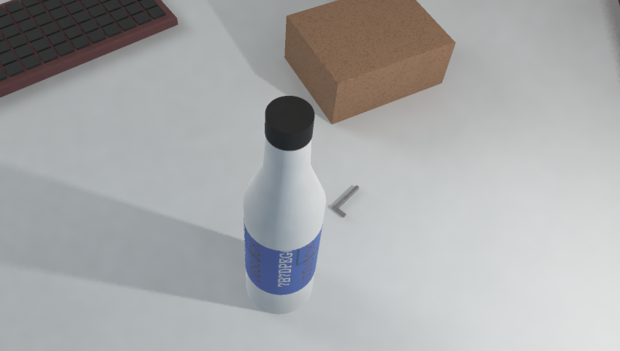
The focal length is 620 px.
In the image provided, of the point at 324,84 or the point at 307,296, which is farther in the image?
the point at 324,84

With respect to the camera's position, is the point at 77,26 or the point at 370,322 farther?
the point at 77,26

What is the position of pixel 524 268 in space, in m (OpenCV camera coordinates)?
(0.203, 0.087, 0.588)

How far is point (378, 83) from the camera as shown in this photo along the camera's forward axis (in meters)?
0.658

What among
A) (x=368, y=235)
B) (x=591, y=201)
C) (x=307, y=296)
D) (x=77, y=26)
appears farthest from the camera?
(x=77, y=26)

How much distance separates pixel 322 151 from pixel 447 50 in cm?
17.7

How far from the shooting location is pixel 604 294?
578 millimetres

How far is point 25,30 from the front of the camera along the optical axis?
70.3 centimetres

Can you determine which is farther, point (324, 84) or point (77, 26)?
point (77, 26)

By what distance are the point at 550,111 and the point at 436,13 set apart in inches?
7.67

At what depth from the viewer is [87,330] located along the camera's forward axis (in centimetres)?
52.5

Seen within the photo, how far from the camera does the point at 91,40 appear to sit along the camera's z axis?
2.300 ft

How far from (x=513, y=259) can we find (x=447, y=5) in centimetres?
36.8

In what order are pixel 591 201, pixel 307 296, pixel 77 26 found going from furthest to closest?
pixel 77 26 > pixel 591 201 > pixel 307 296

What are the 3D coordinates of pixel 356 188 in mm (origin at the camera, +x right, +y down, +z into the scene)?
(46, 13, 623)

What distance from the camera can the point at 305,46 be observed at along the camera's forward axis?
661mm

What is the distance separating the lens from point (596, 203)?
63.8 cm

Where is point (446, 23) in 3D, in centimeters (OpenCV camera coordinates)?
(17.2, -19.1, 78.5)

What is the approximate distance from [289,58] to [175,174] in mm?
197

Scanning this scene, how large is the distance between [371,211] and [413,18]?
22.8 centimetres

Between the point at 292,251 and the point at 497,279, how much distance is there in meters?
0.229

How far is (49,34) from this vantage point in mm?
704

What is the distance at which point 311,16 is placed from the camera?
2.229 ft
